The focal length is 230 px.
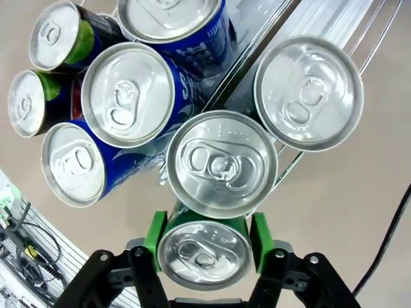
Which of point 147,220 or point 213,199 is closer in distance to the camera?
point 213,199

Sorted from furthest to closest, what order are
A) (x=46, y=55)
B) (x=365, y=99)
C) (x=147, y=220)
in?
(x=147, y=220)
(x=365, y=99)
(x=46, y=55)

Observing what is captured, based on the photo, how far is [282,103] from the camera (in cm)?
9.6

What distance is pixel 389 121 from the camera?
0.21 meters

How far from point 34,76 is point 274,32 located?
8.67 inches

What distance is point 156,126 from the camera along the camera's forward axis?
106mm

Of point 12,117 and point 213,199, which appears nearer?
point 213,199

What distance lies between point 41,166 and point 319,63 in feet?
1.24

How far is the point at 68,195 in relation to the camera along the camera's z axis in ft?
0.42

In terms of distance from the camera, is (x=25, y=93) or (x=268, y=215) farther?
(x=268, y=215)

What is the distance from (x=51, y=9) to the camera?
114mm

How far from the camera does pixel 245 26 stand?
20.7 cm

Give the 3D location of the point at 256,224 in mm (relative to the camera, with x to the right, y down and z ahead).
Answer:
(29, 36, 126)

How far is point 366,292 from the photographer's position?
27.1 centimetres

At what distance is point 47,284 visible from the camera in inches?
23.30

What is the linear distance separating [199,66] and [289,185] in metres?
0.17

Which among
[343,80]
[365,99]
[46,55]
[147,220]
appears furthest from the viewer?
[147,220]

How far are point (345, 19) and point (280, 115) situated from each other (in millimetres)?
200

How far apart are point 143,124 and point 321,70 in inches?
3.40

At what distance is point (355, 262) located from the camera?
26.0 cm

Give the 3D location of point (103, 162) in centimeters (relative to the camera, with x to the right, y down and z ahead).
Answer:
(-5.2, 0.1, 11.3)

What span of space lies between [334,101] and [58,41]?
0.17 meters

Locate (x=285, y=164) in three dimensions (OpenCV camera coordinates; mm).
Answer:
(89, 6, 243)
